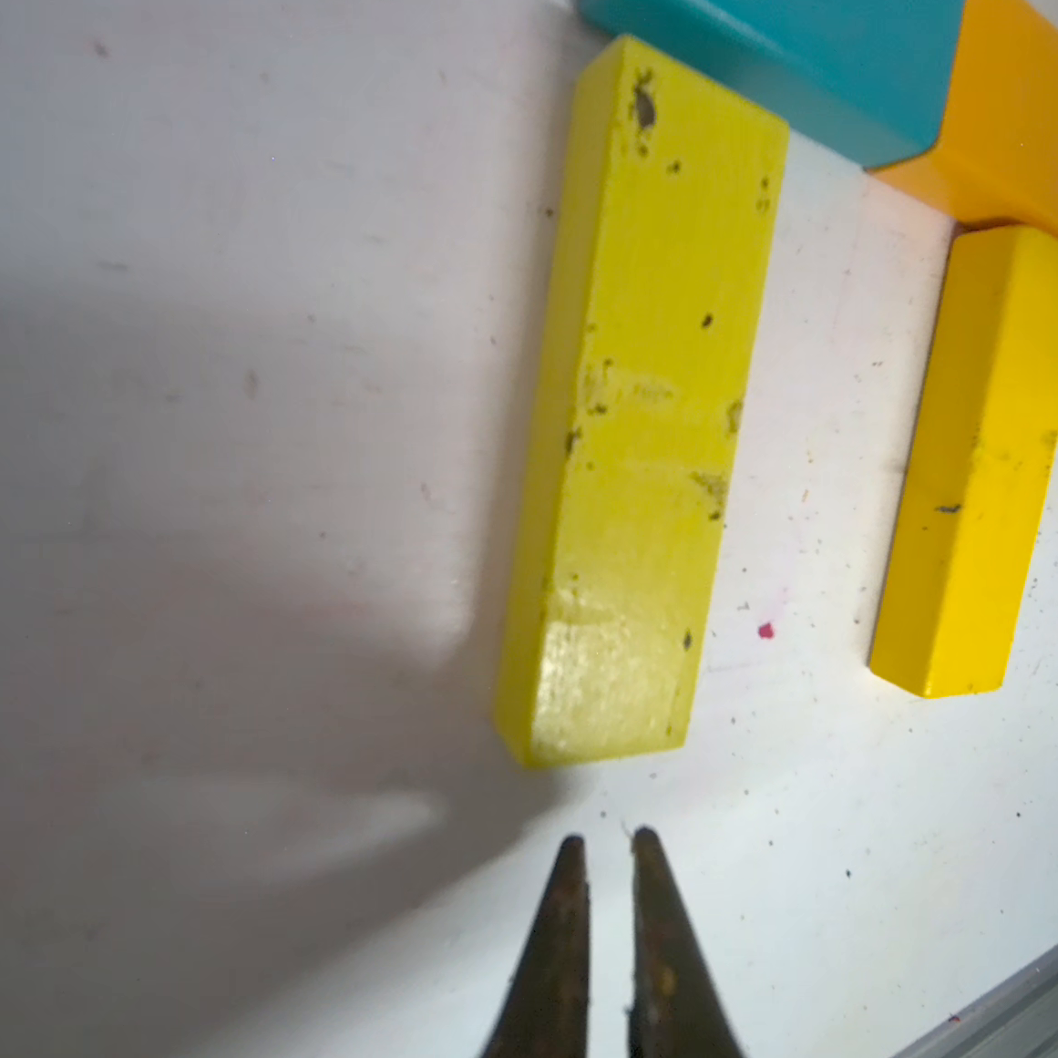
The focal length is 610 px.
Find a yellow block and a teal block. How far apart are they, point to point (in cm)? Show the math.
Yellow block: at (672, 151), depth ~ 7.8 cm
Teal block: at (829, 49), depth ~ 8.6 cm
Difference in the image plane ~ 2.9 cm
Depth difference = 8.6 - 7.8 = 0.8 cm
Distance = sqrt(difference in the image plane**2 + depth difference**2) = sqrt(2.9**2 + 0.8**2) = 3.0 cm
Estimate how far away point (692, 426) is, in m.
0.087
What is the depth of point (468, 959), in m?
0.102
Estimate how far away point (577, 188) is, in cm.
8.1
